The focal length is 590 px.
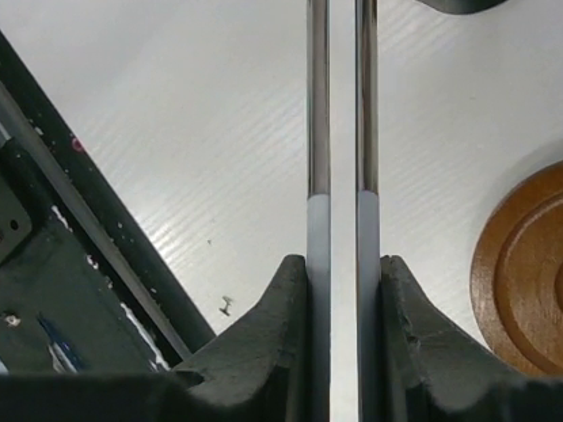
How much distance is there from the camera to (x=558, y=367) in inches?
9.29

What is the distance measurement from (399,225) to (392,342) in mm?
178

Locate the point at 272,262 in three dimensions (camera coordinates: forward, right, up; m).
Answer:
(0.301, -0.004, -0.026)

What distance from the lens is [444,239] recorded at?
0.839 ft

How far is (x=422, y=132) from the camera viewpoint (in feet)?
0.817

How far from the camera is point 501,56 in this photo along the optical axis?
0.744 ft

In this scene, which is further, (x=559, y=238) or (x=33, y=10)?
(x=33, y=10)

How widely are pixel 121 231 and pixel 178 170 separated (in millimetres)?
68

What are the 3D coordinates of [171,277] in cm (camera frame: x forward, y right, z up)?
(33.9, -6.0, -3.7)

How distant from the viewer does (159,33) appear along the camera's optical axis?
0.980 ft

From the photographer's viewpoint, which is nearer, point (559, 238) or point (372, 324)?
point (372, 324)

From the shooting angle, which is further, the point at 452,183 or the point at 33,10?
the point at 33,10

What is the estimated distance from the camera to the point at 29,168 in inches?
14.16

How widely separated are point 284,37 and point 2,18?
175 millimetres

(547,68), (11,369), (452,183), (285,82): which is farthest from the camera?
(11,369)

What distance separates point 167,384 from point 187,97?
275 mm

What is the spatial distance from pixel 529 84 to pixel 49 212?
274mm

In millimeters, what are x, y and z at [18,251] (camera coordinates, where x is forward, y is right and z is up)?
(371, -155, -24)

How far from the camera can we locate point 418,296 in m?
0.111

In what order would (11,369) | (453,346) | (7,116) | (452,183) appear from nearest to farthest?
(453,346)
(452,183)
(7,116)
(11,369)

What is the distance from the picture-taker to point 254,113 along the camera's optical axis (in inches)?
11.22

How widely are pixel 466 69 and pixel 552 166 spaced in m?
0.053

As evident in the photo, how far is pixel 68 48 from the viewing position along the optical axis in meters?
0.327
